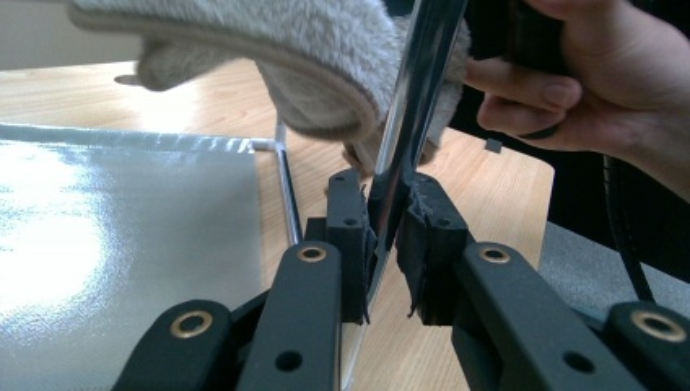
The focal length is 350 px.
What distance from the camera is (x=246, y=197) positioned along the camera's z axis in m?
0.282

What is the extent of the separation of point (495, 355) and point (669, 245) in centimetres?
146.9

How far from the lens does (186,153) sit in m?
0.323

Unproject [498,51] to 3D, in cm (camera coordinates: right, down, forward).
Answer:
(8.0, -7.5, 18.3)

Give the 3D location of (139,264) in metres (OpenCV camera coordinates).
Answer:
(-0.121, 0.040, 0.206)

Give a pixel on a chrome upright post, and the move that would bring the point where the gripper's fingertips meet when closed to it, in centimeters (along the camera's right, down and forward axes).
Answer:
(412, 123), offset (0.6, -2.4, -3.5)

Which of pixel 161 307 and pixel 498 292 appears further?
pixel 161 307

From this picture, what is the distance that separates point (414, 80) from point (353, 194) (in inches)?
1.33

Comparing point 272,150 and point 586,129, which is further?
point 272,150

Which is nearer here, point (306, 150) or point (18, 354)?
point (18, 354)

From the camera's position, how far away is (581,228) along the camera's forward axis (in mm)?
1230

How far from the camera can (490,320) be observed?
60 mm

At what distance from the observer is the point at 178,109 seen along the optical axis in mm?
406

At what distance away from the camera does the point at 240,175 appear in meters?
0.308

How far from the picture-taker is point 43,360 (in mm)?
152

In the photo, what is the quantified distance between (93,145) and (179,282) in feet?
0.624

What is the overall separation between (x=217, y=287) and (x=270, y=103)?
1.075ft

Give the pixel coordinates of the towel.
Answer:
[269,65]

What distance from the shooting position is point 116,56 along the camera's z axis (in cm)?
154.7
